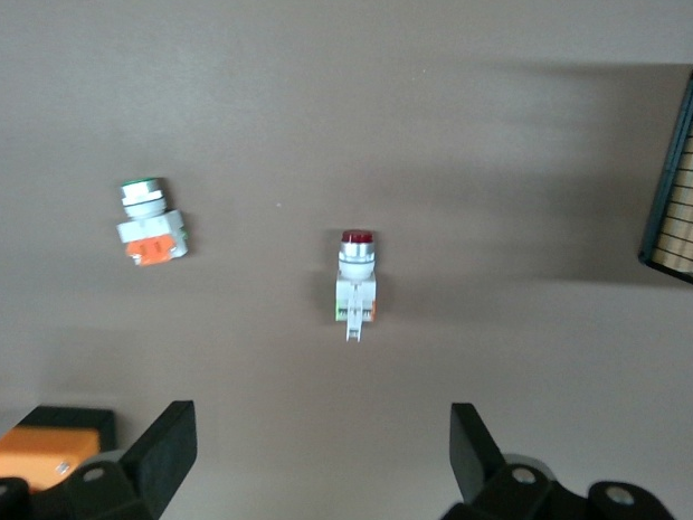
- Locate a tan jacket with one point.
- This image doesn't seem to have a tan jacket in it.
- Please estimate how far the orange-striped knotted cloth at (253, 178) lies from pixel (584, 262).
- I can't find the orange-striped knotted cloth in this picture.
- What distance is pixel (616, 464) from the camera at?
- It's 16.8 inches away.
